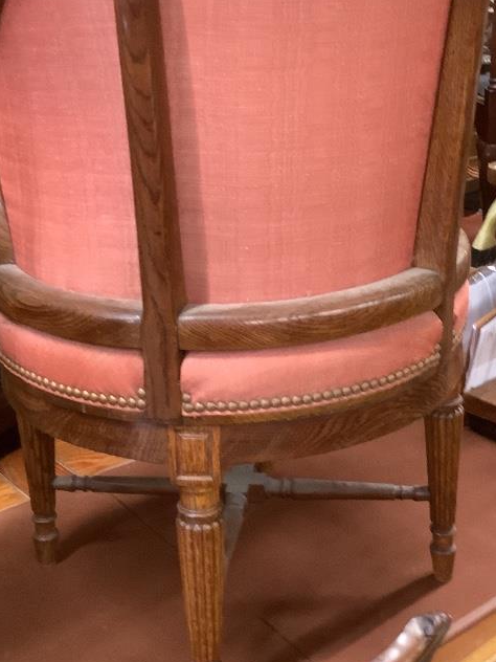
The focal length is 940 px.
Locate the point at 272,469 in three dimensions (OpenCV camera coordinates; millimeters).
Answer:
(41, 228, 1563)

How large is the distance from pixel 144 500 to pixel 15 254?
0.59m

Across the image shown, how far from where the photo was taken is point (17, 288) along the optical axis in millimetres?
970

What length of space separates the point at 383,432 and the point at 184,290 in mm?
275

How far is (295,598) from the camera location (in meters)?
1.24

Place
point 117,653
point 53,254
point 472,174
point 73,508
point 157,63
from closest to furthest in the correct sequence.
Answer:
point 157,63 → point 53,254 → point 117,653 → point 73,508 → point 472,174

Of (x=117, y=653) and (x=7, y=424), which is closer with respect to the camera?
(x=117, y=653)

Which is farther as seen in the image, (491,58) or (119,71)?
(491,58)

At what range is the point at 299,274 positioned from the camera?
91cm

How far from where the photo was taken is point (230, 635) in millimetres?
1177

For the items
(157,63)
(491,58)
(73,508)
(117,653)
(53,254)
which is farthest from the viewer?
(491,58)

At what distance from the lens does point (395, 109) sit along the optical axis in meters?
0.89

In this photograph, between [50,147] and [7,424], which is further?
[7,424]

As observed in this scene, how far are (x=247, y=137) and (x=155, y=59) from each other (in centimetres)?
11

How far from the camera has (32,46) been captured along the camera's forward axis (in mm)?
872

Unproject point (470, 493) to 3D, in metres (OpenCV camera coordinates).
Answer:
(0.35, 0.25, 1.46)

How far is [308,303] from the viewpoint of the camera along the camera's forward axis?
903 millimetres

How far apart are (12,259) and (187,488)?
32 centimetres

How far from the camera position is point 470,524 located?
1379mm

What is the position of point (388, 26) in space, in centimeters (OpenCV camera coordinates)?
(13, -28, 85)

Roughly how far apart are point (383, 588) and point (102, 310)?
1.91 ft

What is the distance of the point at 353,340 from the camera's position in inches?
36.6

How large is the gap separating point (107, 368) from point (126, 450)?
92 mm
